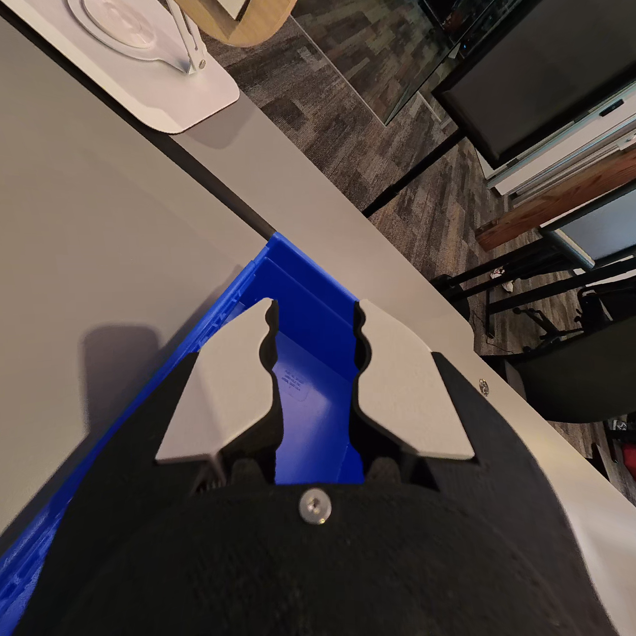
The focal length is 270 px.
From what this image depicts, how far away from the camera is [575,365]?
848 mm

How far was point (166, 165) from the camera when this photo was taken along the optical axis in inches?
11.03

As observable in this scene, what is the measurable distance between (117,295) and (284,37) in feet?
8.232

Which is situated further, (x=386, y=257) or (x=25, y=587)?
(x=386, y=257)

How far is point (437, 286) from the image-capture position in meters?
0.814

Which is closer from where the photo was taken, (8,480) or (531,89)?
(8,480)

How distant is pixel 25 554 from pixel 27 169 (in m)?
0.261

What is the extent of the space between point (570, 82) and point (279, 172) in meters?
0.584

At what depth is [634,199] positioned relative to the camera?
450 millimetres

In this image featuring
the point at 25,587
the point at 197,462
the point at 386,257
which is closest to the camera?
the point at 197,462

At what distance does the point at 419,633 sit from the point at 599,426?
14.167ft

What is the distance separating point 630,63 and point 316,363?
0.740 m

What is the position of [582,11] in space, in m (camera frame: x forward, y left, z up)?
(0.421, -0.416, 0.480)

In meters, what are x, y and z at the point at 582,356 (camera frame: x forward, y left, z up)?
(0.822, -0.809, -0.118)

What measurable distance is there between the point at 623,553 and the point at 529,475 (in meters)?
1.088

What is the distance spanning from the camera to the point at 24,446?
171 millimetres

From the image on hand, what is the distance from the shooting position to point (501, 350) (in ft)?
7.081

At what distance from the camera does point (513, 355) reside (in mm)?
914

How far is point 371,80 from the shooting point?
244.1 centimetres

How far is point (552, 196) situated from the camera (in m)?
2.145

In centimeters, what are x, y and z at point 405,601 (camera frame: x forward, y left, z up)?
(4.0, -1.3, -4.1)

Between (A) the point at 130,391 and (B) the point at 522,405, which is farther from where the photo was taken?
(B) the point at 522,405

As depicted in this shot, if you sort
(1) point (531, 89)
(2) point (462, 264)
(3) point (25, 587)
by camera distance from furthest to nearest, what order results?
(2) point (462, 264) → (1) point (531, 89) → (3) point (25, 587)
